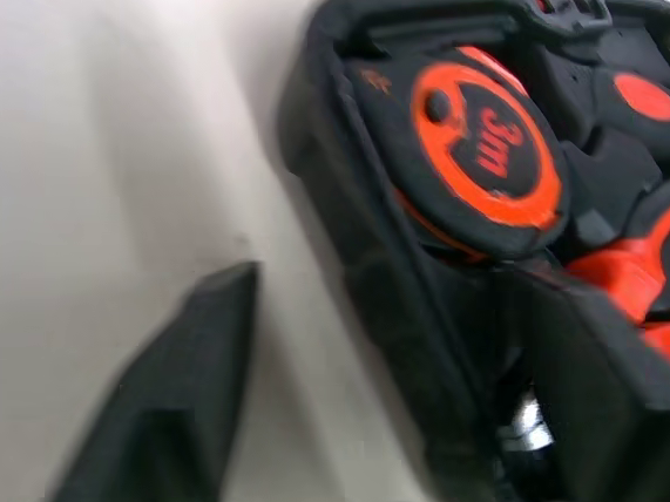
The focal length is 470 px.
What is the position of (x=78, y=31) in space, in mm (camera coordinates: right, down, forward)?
(-62, -53, 112)

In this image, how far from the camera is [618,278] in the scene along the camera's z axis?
0.358ft

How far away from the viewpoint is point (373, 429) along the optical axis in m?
0.107

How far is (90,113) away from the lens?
4.23 inches

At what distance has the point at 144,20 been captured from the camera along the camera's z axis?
0.392 feet

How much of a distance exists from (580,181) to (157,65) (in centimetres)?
11.6

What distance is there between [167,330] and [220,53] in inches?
3.27

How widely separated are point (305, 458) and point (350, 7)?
0.099 metres

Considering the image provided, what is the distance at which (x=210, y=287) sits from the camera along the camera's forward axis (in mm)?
83

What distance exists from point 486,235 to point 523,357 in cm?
2.7

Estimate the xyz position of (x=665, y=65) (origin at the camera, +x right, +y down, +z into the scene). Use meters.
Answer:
(0.132, -0.074, 0.180)

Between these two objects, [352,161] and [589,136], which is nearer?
[352,161]

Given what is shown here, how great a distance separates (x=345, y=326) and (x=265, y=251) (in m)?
0.026

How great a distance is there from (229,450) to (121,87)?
87mm

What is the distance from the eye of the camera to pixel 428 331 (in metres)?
0.091

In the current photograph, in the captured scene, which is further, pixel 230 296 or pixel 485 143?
pixel 485 143

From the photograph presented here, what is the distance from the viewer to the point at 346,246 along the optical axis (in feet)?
0.346

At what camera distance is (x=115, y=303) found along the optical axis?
96mm

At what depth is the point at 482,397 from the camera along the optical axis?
0.292 ft

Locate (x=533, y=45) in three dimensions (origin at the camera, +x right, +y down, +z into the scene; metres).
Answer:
(0.062, -0.065, 0.144)
